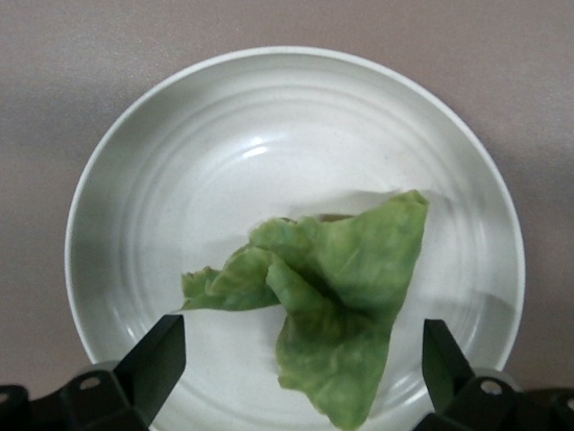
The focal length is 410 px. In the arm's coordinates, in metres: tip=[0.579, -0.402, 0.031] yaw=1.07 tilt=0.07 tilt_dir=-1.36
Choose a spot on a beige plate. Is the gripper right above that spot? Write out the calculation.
Beige plate: pixel (150, 139)
Going straight down, the gripper lands at: (307, 326)
Offset right in the image ≈ -0.067 m
Offset up in the image ≈ 0.081 m
Image right, in the arm's axes = (cos(yaw), sin(yaw)) = (cos(1.07), sin(1.07)) = (0.480, 0.877)
Image up, in the arm's axes = (-sin(yaw), cos(yaw)) = (-0.877, 0.480)
Move = offset right × image right + offset up × image up = -0.067 × (0.480, 0.877) + 0.081 × (-0.877, 0.480) = (-0.103, -0.020) m
Target = tip + move = (0.579, -0.402) + (-0.103, -0.020) = (0.476, -0.422) m
Distance to move = √((-0.103)² + (-0.020)²) = 0.105 m
Lined up (within 0.02 m)? 0.105 ≥ 0.02, so no
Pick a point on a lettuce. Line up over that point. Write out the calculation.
Lettuce: pixel (327, 295)
Going straight down, the gripper lands at: (307, 326)
Offset right in the image ≈ 0.009 m
Offset up in the image ≈ 0.013 m
Image right, in the arm's axes = (cos(yaw), sin(yaw)) = (cos(1.07), sin(1.07)) = (0.480, 0.877)
Image up, in the arm's axes = (-sin(yaw), cos(yaw)) = (-0.877, 0.480)
Move = offset right × image right + offset up × image up = 0.009 × (0.480, 0.877) + 0.013 × (-0.877, 0.480) = (-0.007, 0.014) m
Target = tip + move = (0.579, -0.402) + (-0.007, 0.014) = (0.572, -0.388) m
Distance to move = √((-0.007)² + 0.014²) = 0.016 m
Lined up to begin with (within 0.02 m)? 0.016 < 0.02, so yes
